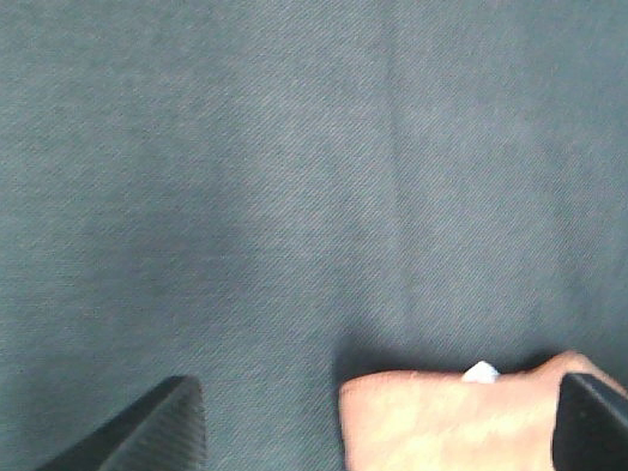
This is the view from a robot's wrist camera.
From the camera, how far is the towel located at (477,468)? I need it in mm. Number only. 307
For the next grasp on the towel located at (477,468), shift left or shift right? right
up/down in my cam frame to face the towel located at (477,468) down
